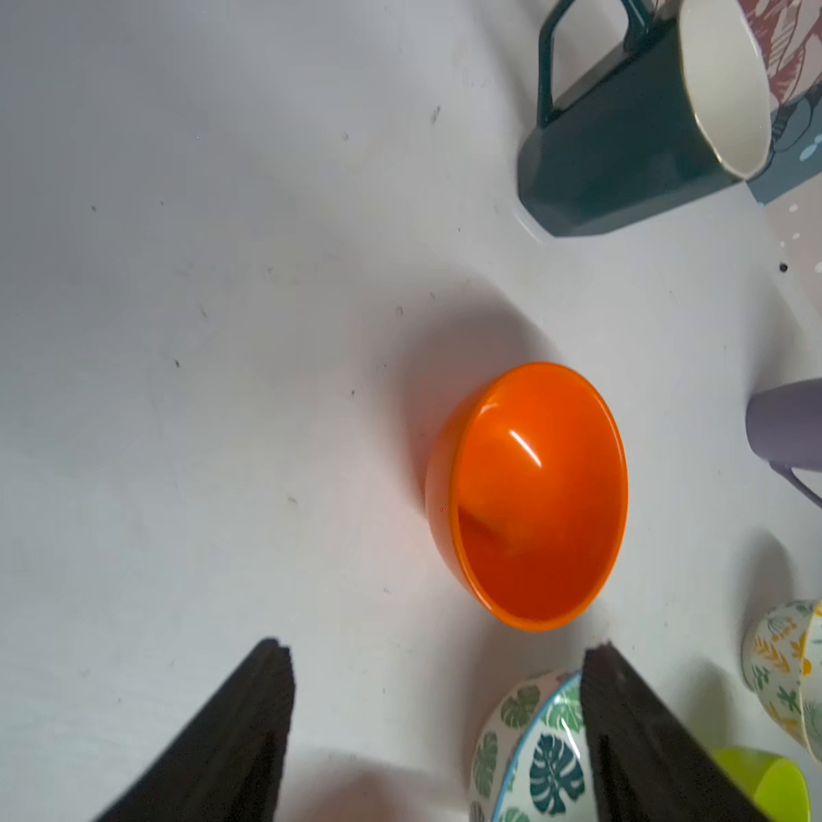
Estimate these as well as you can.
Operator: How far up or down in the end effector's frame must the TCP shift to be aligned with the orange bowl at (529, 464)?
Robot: down: 0.055 m
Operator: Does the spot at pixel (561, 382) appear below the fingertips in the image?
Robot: no
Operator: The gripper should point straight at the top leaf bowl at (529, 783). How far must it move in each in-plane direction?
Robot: right: 0.047 m, down: 0.197 m
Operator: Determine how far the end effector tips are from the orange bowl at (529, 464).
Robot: ~0.167 m
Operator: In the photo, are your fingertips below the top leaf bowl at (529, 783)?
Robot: no
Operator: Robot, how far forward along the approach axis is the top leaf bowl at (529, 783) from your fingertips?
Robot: ~0.073 m
